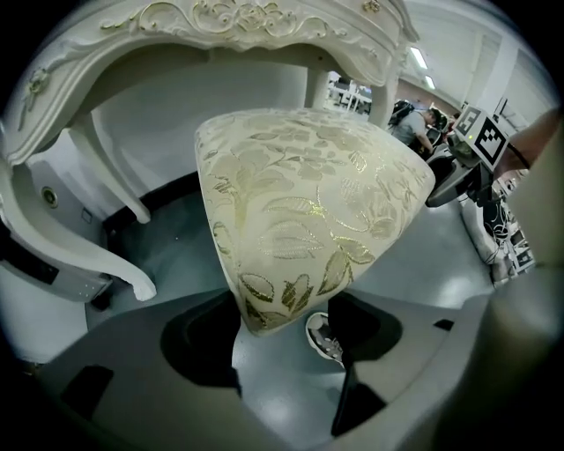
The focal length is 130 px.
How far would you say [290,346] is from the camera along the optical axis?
33.2 cm

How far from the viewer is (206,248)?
476 millimetres

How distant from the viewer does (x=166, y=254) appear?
1.420ft

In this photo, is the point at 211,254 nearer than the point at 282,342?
No

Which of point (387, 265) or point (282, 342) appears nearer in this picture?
point (282, 342)

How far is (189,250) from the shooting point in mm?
459

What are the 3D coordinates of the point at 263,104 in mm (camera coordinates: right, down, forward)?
(-99, -550, 487)

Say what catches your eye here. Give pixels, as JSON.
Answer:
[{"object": "white table", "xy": [256, 21]}]

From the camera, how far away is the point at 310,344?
328 millimetres

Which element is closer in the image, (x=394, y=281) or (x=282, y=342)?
(x=282, y=342)

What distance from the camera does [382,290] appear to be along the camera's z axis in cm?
44.5

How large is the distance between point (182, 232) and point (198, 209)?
0.422ft

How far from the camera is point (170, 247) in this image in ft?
1.471

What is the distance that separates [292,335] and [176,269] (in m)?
0.474

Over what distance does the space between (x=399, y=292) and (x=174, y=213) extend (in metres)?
1.095

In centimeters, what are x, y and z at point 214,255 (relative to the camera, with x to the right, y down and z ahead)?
(-26.8, 12.0, 47.0)

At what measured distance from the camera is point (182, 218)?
0.522 meters

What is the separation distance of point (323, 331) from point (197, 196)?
761mm
